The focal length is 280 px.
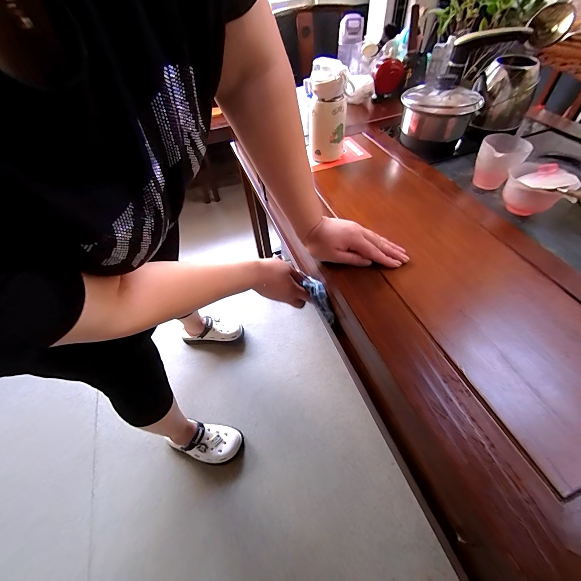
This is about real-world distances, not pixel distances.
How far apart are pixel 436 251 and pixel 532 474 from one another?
1.012ft

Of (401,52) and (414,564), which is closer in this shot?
(414,564)

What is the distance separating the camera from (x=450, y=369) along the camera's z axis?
34.0 cm

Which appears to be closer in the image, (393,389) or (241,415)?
(393,389)

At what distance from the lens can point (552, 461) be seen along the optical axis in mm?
275

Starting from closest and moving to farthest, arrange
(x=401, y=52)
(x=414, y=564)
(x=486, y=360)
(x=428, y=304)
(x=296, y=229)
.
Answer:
(x=486, y=360), (x=428, y=304), (x=296, y=229), (x=414, y=564), (x=401, y=52)

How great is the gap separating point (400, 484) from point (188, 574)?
631 millimetres

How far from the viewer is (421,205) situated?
538mm

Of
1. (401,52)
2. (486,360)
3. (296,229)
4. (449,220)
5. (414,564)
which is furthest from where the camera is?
(401,52)

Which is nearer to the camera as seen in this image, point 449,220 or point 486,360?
point 486,360

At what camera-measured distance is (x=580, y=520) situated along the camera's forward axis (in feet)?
0.809

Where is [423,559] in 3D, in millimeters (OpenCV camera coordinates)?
(350, 708, 729)

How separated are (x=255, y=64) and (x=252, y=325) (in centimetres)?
98.0

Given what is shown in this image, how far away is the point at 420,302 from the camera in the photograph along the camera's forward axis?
1.303 feet

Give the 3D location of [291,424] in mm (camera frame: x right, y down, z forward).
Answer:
(3, 461, 957)

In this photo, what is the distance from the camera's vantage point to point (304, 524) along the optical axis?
788 millimetres

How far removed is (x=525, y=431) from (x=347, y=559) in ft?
2.399

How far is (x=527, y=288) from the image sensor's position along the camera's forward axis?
0.406 metres

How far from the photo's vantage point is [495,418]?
0.303 metres

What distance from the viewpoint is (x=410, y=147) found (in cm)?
65.0

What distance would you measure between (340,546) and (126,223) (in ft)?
3.146

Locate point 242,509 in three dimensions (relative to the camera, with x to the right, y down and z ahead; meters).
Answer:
(-0.143, 0.653, 0.826)

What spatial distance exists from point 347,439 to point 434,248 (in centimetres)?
71.5
